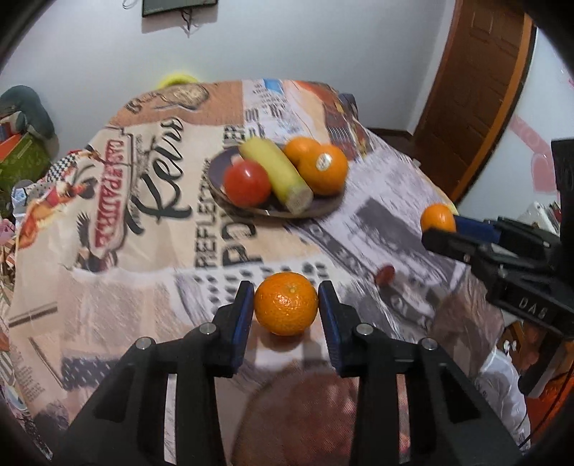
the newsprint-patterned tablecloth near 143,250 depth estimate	0.206 m
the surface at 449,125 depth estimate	1.409 m
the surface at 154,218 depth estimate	0.232 m
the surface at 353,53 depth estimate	1.114 m
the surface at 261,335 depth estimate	0.169 m
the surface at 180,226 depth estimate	0.231 m
